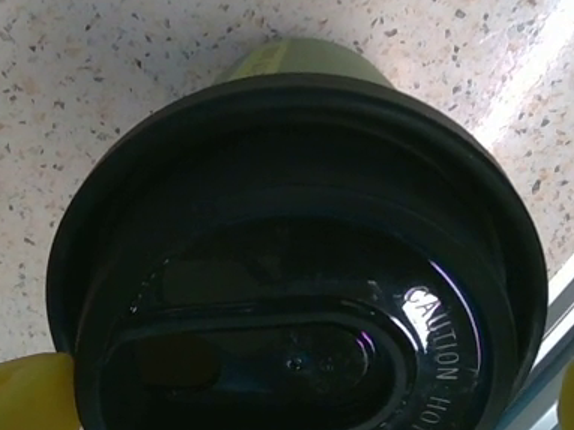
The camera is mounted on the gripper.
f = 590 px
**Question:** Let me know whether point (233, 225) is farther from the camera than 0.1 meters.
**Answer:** No

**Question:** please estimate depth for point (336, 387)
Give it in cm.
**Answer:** 9.9 centimeters

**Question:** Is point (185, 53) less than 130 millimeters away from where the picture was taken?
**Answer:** No

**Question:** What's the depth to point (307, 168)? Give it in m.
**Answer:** 0.083 meters

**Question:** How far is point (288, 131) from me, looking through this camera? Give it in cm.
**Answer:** 8.9 centimeters

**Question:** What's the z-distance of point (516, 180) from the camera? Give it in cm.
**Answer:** 20.8 centimeters

